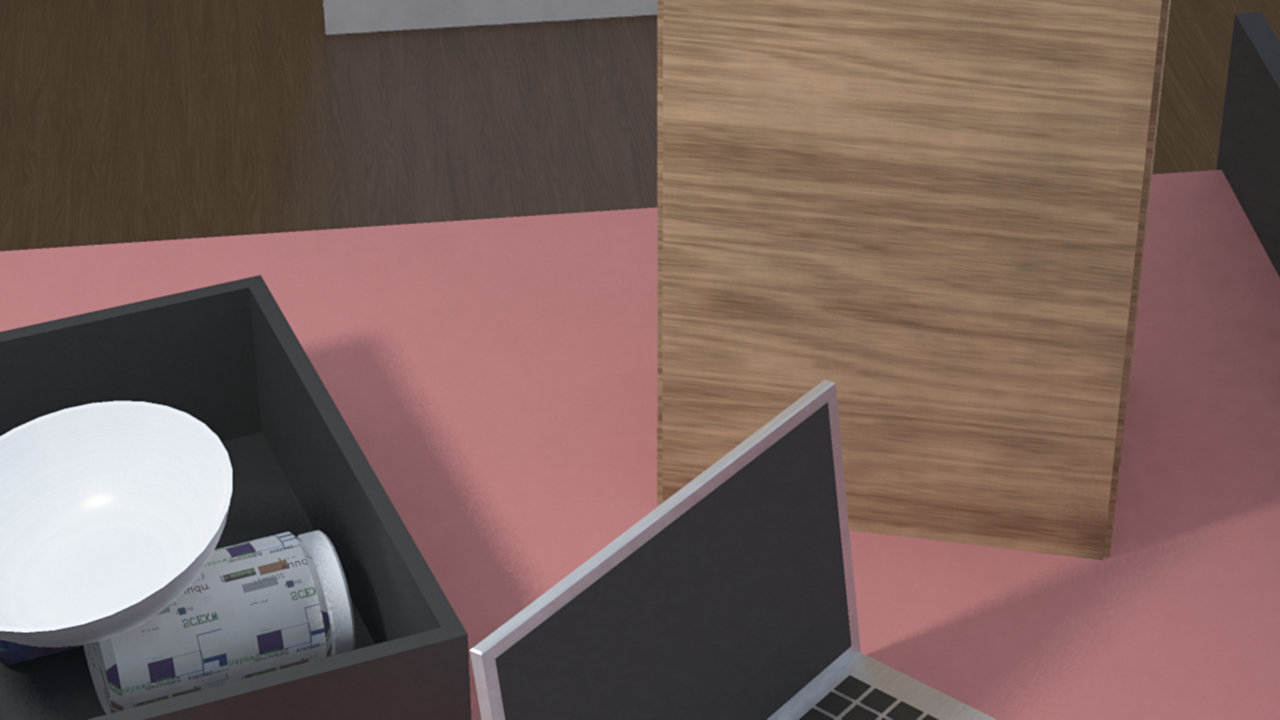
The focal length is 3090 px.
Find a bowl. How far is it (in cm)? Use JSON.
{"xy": [105, 519], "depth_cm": 184.6}
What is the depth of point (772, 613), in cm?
179.5
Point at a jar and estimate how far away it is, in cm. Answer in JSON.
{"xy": [232, 623], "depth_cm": 181.1}
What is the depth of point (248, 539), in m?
1.989
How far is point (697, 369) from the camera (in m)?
1.952
